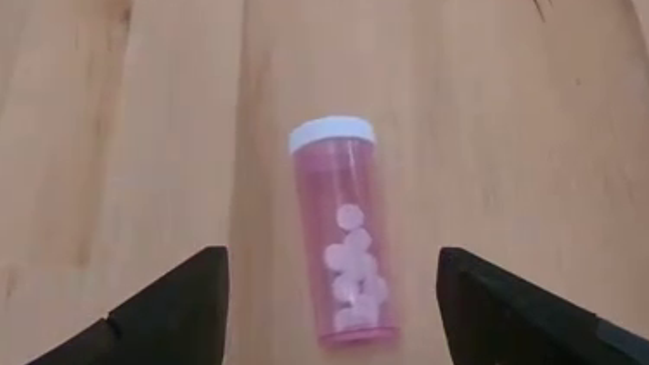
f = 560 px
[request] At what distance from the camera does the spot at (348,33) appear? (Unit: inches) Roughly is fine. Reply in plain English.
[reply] Roughly 8 inches from the viewpoint.
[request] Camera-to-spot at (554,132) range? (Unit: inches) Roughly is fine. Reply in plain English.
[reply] Looks like 7 inches.
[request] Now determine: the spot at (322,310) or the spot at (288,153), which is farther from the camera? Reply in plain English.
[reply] I'd go with the spot at (288,153).
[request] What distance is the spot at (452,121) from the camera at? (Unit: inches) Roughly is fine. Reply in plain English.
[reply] It's roughly 7 inches from the lens.
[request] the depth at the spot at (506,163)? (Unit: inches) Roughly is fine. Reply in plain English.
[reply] 7 inches, roughly.
